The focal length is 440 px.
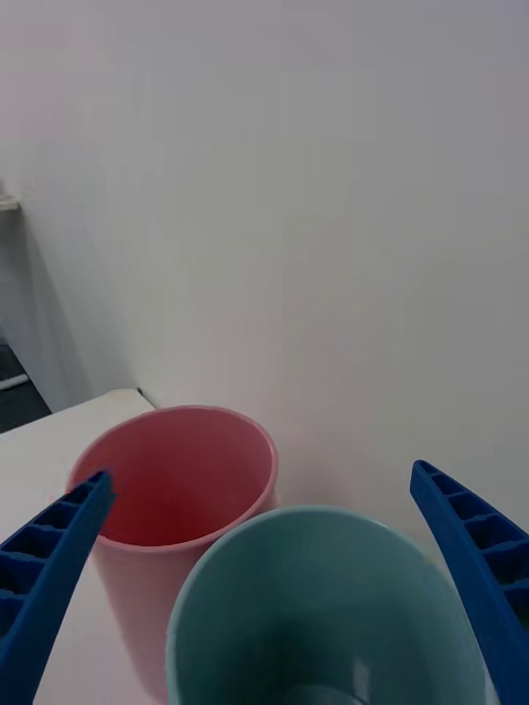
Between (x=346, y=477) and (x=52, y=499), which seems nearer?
(x=346, y=477)

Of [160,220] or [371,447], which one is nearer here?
[371,447]

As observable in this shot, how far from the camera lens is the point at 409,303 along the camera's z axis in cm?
33.2

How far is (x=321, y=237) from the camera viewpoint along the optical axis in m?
0.380

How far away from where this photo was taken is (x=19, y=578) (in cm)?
10.1

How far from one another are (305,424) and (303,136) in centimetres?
29.1

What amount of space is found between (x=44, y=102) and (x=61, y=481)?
69.2 centimetres

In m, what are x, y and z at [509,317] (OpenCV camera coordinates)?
(0.161, -0.024, 0.277)

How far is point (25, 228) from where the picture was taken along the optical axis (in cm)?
125.6

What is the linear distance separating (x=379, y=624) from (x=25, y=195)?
4.084 feet

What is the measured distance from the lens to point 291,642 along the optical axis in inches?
13.89

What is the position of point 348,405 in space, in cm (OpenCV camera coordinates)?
(8.7, 4.9, 42.3)

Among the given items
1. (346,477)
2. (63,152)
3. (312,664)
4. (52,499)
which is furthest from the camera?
(63,152)

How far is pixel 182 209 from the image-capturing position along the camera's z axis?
0.545 m

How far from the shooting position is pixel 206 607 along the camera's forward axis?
0.272 m

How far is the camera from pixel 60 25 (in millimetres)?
648

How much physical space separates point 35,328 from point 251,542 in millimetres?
1609

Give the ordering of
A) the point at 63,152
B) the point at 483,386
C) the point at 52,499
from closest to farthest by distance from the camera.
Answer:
the point at 483,386
the point at 52,499
the point at 63,152

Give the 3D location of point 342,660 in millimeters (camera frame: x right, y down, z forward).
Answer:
(67, 250, 350)

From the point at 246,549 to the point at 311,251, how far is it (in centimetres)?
25.5

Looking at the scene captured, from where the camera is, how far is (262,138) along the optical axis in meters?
0.394

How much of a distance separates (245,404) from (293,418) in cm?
10.0
